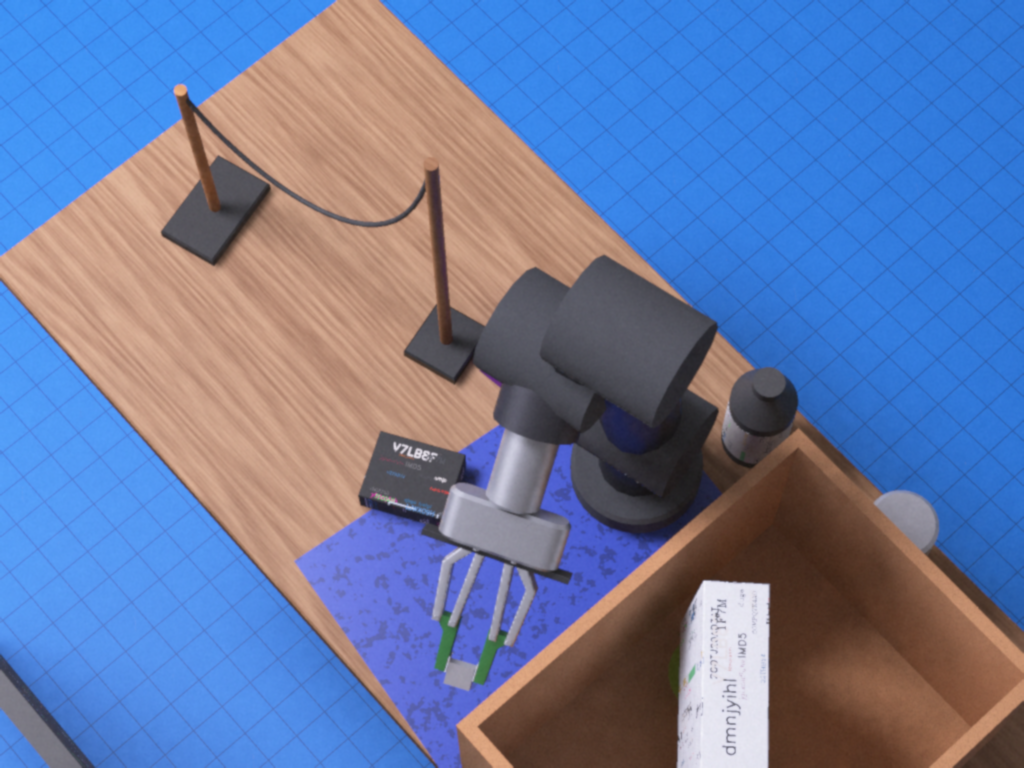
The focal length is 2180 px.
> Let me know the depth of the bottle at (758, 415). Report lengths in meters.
2.03 metres.
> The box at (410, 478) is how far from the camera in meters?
2.11 metres.
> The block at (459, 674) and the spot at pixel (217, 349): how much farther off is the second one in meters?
0.30 metres.
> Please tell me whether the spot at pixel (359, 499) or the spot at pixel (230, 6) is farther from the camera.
The spot at pixel (230, 6).
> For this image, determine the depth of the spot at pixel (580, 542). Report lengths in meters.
2.11 metres.
